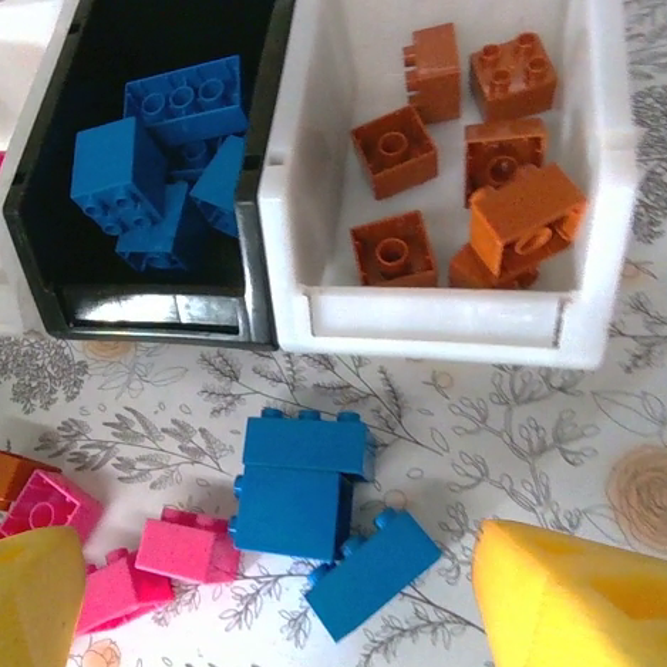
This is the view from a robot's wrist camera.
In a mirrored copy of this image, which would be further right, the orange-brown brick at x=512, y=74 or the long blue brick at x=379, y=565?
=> the long blue brick
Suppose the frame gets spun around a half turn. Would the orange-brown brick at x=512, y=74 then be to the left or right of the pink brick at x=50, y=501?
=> left
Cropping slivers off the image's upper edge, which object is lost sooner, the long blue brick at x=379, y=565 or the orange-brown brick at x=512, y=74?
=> the orange-brown brick
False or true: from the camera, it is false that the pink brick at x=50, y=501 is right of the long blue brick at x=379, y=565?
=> true
